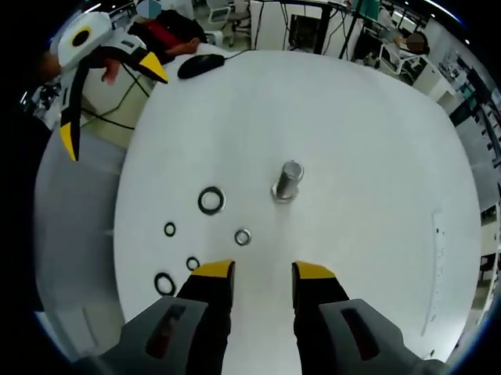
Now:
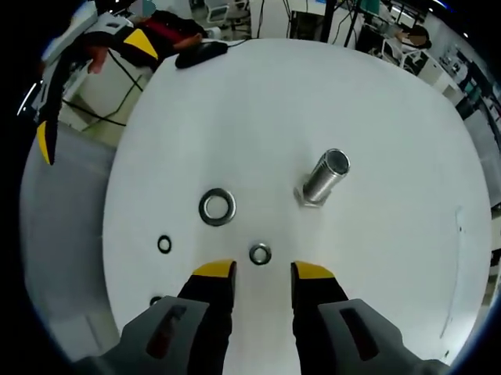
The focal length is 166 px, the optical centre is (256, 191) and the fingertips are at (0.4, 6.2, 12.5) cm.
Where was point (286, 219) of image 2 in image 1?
[263, 211]
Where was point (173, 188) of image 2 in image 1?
[177, 185]
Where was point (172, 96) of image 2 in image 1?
[175, 106]
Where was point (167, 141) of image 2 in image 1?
[172, 147]
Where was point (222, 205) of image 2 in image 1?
[216, 199]
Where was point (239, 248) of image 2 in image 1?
[227, 233]
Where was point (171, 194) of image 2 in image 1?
[175, 190]
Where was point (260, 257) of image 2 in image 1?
[243, 239]
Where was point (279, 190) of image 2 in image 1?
[260, 188]
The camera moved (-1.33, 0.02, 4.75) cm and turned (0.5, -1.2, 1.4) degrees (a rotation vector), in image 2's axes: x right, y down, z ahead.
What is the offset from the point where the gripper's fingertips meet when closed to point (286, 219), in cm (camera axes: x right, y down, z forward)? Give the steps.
Match in image 1: (263, 211)
Lens distortion: small
Corrected for the turn = (263, 211) rotated by (-0.5, 1.2, -1.4) degrees = (267, 212)
Disparity in x = 267 - 286 = -19 px
Pixels from centre = 267 - 256 = 11 px
Depth = (focal length * move right - pixels from centre * move ahead) / disparity = (166 * (-1.33) - 11 * 4.75) / (-19) = (-220.78 - 52.25) / (-19) = -273.03 / (-19) = 14.4 cm
Right of the camera ≈ 2.6 cm
Down from the camera ≈ 2.6 cm
Offset = (right, down, depth) - fingertips = (2.6, 2.6, 14.4) - (0.4, 6.2, 12.5) = (2.2, -3.6, 1.9) cm
Would closing now pinch that exact spot? no
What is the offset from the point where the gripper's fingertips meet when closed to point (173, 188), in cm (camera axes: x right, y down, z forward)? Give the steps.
Match in image 1: (177, 185)
Lens distortion: small
Corrected for the turn = (177, 185) rotated by (-0.5, 1.2, -1.4) degrees = (181, 188)
Disparity in x = 181 - 173 = 8 px, too small to triangulate
Depth ≈ 15.8 cm
Right of the camera ≈ -8.7 cm
Down from the camera ≈ -0.3 cm
Offset = (right, down, depth) - fingertips = (-8.7, -0.3, 15.8) - (0.4, 6.2, 12.5) = (-9.1, -6.5, 3.3) cm
Would closing now pinch that exact spot? no
